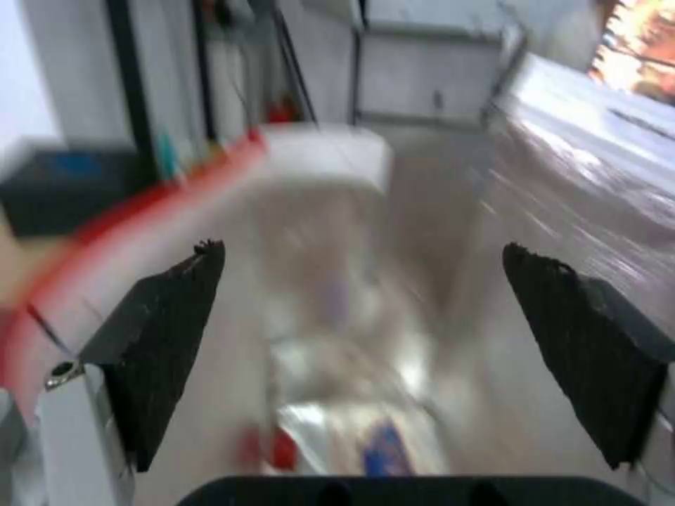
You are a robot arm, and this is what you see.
Please determine how far apart point x=166, y=52 and point x=59, y=193 are. Report lengths in inches.
Answer:
25.5 inches
Of point x=19, y=104 and point x=148, y=310, which sits deeper in the scene?
Answer:
point x=19, y=104
Find the distance between point x=33, y=74 and the camera. Report lengths in inches.
Answer:
25.9 inches
How far into the scene is point x=157, y=60, counting from the camera (inches)?
Answer:
42.3 inches
How far away does point x=59, y=193 sit from the point where this was shot (inches)?
Answer:
23.5 inches
how much farther is point x=166, y=52 compared to point x=200, y=276
Report lengths in inches.
Answer:
38.9 inches
